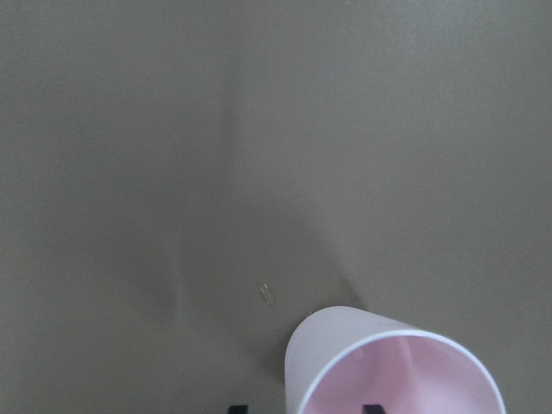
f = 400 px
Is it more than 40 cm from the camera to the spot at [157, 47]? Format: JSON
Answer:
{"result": false}
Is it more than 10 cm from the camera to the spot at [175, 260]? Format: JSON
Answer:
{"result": true}
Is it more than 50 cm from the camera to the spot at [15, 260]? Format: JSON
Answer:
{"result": false}
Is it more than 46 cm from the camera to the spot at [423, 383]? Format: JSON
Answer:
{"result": false}
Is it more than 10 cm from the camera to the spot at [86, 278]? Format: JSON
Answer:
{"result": true}
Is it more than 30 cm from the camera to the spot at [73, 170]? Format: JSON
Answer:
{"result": false}
